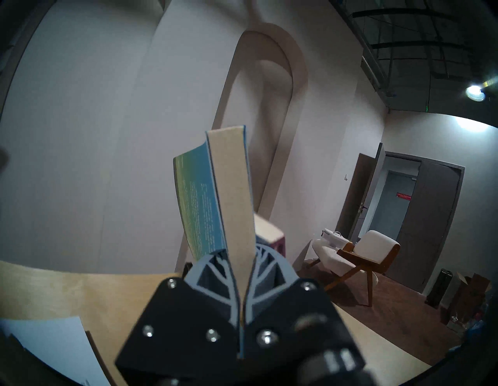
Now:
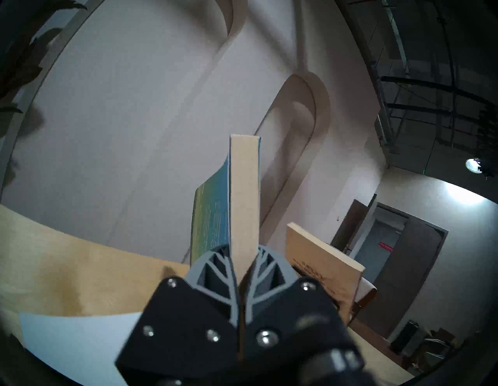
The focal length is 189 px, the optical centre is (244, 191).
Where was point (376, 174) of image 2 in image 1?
[377, 122]
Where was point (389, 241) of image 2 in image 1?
[406, 190]
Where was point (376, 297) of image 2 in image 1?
[400, 253]
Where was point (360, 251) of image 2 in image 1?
[379, 206]
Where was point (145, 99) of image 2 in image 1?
[91, 102]
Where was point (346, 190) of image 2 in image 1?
[346, 146]
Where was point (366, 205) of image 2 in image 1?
[374, 156]
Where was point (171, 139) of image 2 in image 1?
[124, 134]
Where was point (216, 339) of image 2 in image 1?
on the gripper
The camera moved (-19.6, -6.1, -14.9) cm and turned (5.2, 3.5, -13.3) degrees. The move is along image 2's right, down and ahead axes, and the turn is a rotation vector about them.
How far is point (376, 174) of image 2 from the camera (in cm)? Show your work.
In image 1: (377, 122)
Lens distortion: too large to triangulate
Depth by eye ≈ 353.0 cm
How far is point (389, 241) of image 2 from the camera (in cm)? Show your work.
In image 1: (406, 190)
Lens distortion: too large to triangulate
Depth by eye ≈ 456.3 cm
